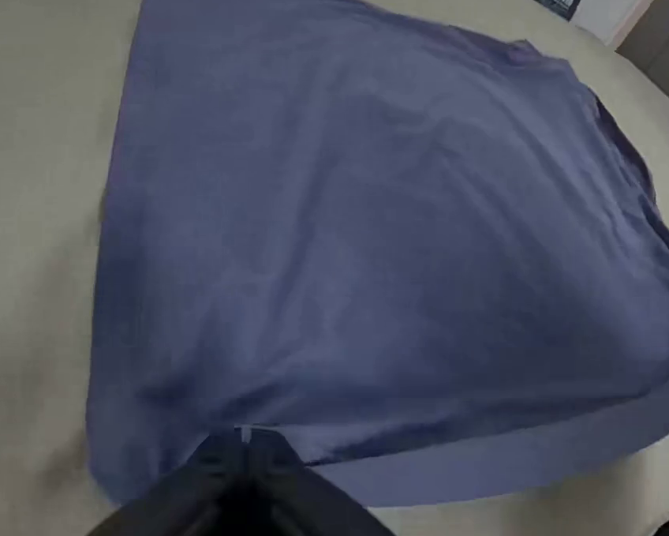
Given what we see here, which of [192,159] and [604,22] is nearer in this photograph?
[192,159]

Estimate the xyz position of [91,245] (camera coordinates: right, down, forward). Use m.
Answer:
(-0.114, -0.010, 0.189)

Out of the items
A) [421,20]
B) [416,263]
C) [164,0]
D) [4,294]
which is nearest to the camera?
[4,294]

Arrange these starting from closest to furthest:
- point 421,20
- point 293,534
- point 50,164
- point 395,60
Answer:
point 293,534 → point 50,164 → point 395,60 → point 421,20

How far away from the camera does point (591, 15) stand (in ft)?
3.81

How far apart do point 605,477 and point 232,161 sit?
33.6cm

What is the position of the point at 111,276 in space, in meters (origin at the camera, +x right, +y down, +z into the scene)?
(-0.101, 0.005, 0.187)

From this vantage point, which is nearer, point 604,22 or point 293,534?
point 293,534

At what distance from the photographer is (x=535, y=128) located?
0.47 metres

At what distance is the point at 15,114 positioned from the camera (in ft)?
0.67

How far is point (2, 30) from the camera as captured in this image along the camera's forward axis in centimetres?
22.8

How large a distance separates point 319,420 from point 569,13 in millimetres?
1491

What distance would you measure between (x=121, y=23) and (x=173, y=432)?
292mm

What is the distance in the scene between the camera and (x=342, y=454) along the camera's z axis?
0.648 ft

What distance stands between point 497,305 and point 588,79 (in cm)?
69.2

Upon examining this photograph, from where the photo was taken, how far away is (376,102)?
1.133 ft

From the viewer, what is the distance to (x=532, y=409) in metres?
0.26

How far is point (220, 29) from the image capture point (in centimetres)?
31.6

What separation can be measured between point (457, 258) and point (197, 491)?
245 mm

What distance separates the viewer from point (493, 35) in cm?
59.7

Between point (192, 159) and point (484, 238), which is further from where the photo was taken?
point (484, 238)

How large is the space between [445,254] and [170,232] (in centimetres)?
17.4

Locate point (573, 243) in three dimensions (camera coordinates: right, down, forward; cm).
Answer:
(22.1, -2.0, 37.8)
